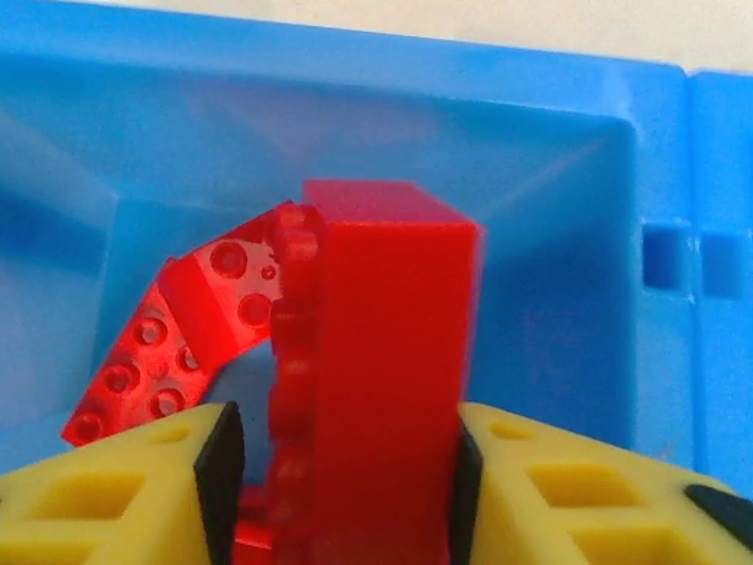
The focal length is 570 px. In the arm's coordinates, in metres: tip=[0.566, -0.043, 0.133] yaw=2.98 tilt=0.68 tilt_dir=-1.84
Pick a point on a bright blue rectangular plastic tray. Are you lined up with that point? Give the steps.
Bright blue rectangular plastic tray: pixel (58, 145)
Going straight down, the gripper lands at: (339, 431)
Offset right in the image ≈ -0.067 m
Offset up in the image ≈ 0.064 m
Image right, in the arm's axes = (cos(yaw), sin(yaw)) = (cos(2.98), sin(2.98)) = (-0.987, 0.161)
Image up, in the arm's axes = (-sin(yaw), cos(yaw)) = (-0.161, -0.987)
Move = offset right × image right + offset up × image up = -0.067 × (-0.987, 0.161) + 0.064 × (-0.161, -0.987) = (0.056, -0.074) m
Goal = tip + move = (0.566, -0.043) + (0.056, -0.074) = (0.622, -0.117) m
Length of the move = √(0.056² + (-0.074)²) = 0.093 m
Lined up (within 0.02 m)? 0.093 ≥ 0.02, so no
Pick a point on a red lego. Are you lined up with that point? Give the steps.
Red lego: pixel (373, 321)
Going straight down, the gripper lands at: (339, 431)
Offset right in the image ≈ 0.003 m
Offset up in the image ≈ 0.017 m
Image right, in the arm's axes = (cos(yaw), sin(yaw)) = (cos(2.98), sin(2.98)) = (-0.987, 0.161)
Image up, in the arm's axes = (-sin(yaw), cos(yaw)) = (-0.161, -0.987)
Move = offset right × image right + offset up × image up = 0.003 × (-0.987, 0.161) + 0.017 × (-0.161, -0.987) = (-0.006, -0.016) m
Goal = tip + move = (0.566, -0.043) + (-0.006, -0.016) = (0.560, -0.059) m
Length of the move = √((-0.006)² + (-0.016)²) = 0.017 m
Lined up (within 0.02 m)? 0.017 < 0.02, so yes
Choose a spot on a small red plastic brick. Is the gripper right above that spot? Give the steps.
Small red plastic brick: pixel (218, 289)
Going straight down, the gripper lands at: (339, 431)
Offset right in the image ≈ -0.029 m
Offset up in the image ≈ 0.031 m
Image right, in the arm's axes = (cos(yaw), sin(yaw)) = (cos(2.98), sin(2.98)) = (-0.987, 0.161)
Image up, in the arm's axes = (-sin(yaw), cos(yaw)) = (-0.161, -0.987)
Move = offset right × image right + offset up × image up = -0.029 × (-0.987, 0.161) + 0.031 × (-0.161, -0.987) = (0.024, -0.035) m
Goal = tip + move = (0.566, -0.043) + (0.024, -0.035) = (0.590, -0.078) m
Length of the move = √(0.024² + (-0.035)²) = 0.042 m
Lined up (within 0.02 m)? 0.042 ≥ 0.02, so no
